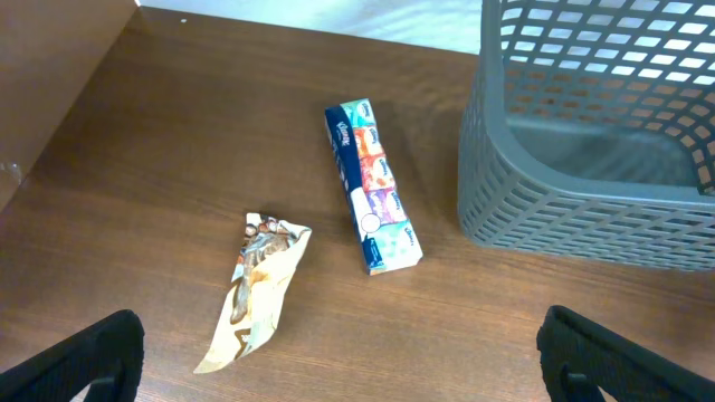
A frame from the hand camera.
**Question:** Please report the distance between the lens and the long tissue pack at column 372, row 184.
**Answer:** Around 51.0 cm

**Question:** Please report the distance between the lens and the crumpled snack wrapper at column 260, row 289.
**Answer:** Around 44.5 cm

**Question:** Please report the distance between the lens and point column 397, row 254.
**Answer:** Around 47.1 cm

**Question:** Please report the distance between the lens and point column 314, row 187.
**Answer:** Around 57.4 cm

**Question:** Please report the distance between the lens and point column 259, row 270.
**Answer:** Around 46.4 cm

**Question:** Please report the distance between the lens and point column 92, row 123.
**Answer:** Around 62.1 cm

